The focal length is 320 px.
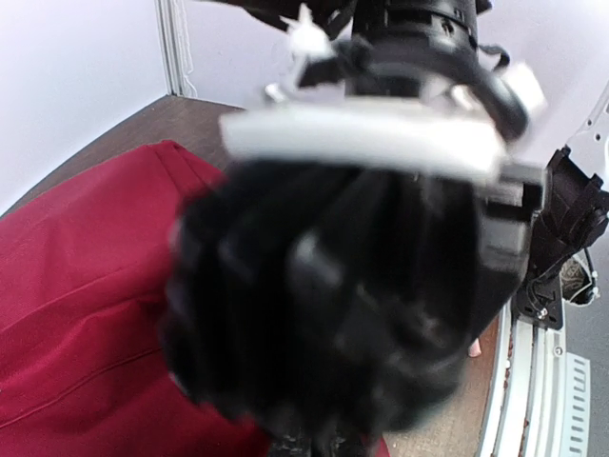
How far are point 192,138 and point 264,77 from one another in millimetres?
200

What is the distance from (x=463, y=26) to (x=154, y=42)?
704mm

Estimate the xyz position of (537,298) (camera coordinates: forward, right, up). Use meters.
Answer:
(0.295, 0.252, -0.068)

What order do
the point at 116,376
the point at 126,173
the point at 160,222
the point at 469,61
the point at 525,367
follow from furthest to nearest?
the point at 525,367, the point at 126,173, the point at 160,222, the point at 116,376, the point at 469,61

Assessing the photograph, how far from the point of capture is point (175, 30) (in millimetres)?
564

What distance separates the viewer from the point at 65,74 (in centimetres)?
40.3

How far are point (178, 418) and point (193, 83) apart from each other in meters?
0.73

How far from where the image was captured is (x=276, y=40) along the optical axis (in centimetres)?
50.9

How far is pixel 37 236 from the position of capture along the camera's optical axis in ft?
0.55

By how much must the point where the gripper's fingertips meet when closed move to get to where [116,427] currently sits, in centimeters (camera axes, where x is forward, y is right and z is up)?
(2.8, -9.9, -4.2)

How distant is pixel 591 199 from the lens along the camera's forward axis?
0.23m

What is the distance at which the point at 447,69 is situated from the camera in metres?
0.09

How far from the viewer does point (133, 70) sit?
54.1 cm

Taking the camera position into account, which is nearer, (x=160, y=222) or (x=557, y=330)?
(x=160, y=222)

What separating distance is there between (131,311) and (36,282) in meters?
0.07

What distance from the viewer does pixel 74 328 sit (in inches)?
5.91

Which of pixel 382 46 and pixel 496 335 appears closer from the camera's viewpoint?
pixel 382 46

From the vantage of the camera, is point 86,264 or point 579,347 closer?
point 86,264

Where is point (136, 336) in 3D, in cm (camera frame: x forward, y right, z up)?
(16.0, -10.2, -5.7)

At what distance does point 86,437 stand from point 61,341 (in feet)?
0.20

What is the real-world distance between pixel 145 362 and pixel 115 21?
0.64 m

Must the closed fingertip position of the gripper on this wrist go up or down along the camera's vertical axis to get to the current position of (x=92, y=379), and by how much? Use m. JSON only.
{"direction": "down", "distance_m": 0.025}

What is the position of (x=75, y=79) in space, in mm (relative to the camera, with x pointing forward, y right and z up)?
(427, -435, 291)

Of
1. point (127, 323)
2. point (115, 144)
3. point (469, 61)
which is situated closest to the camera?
point (469, 61)

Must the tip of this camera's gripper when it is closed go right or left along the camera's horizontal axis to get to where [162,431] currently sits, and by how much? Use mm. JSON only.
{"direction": "left", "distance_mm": 75}

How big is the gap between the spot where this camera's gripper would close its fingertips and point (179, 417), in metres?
0.09

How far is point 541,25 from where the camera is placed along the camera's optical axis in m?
0.31
